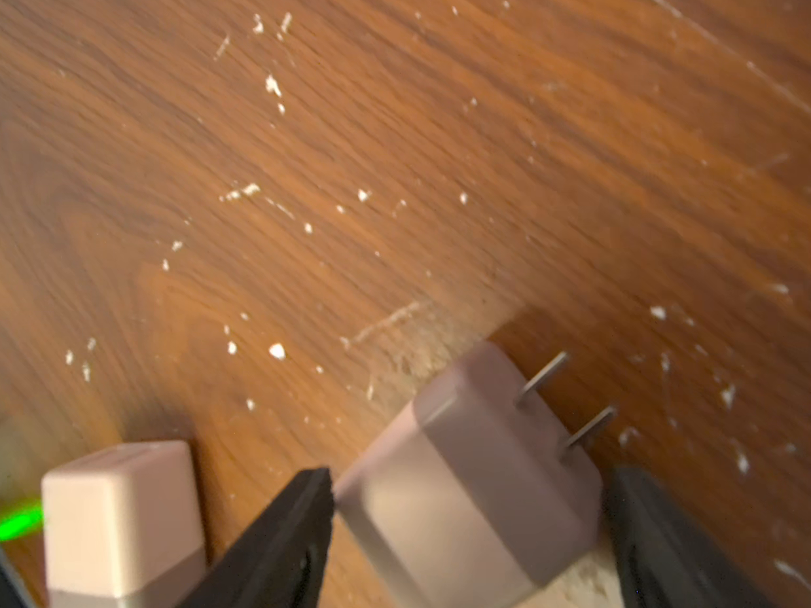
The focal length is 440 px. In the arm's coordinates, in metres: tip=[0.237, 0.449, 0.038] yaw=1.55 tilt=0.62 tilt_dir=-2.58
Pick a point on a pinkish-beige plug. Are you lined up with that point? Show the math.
Pinkish-beige plug: at (476, 497)
Spot straight below the gripper: (468, 499)
Error right in the picture ≈ 0.007 m
Error up in the picture ≈ 0.007 m
Picture right, in the arm's axes = (cos(yaw), sin(yaw)) = (cos(1.55), sin(1.55)) = (0.021, 1.000)
Picture up, in the arm's axes = (-sin(yaw), cos(yaw)) = (-1.000, 0.021)
Move = error right × picture right + error up × picture up = 0.007 × (0.021, 1.000) + 0.007 × (-1.000, 0.021) = (-0.007, 0.007) m
New position = tip + move = (0.237, 0.449) + (-0.007, 0.007) = (0.230, 0.456) m
Distance to move = √((-0.007)² + 0.007²) = 0.010 m
Lined up (within 0.02 m)? 0.010 < 0.02, so yes
